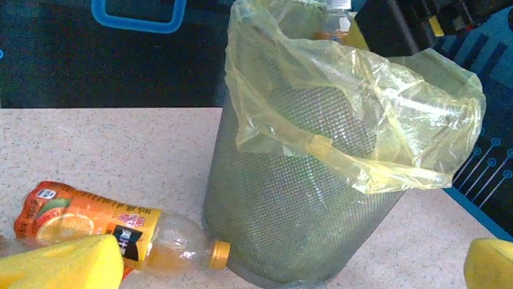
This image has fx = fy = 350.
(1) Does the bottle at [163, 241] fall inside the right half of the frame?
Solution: no
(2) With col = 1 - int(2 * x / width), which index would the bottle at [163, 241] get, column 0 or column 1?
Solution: column 1
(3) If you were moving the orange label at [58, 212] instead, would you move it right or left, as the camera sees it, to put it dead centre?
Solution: right
